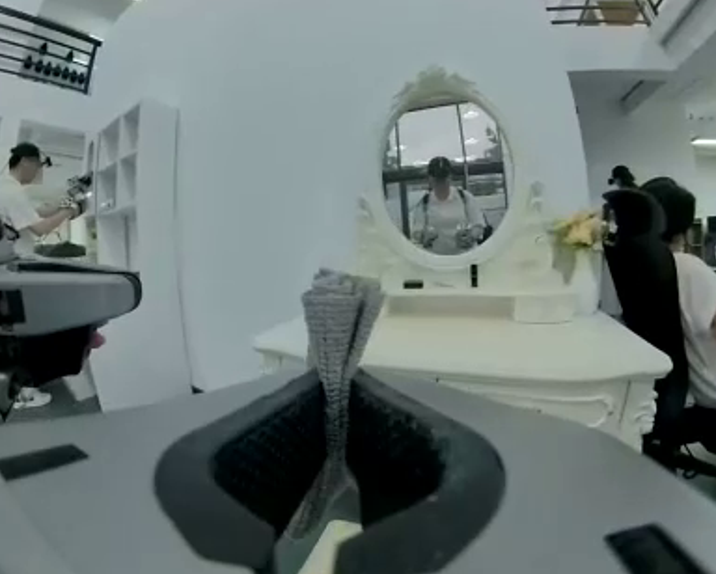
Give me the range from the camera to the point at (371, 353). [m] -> 0.680 metres.
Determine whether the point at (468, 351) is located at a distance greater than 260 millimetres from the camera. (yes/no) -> Yes.
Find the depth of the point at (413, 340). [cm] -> 74.3 centimetres.
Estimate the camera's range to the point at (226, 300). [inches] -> 54.2 inches.
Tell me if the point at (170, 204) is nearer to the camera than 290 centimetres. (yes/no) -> Yes.
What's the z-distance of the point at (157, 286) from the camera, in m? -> 1.418 metres.
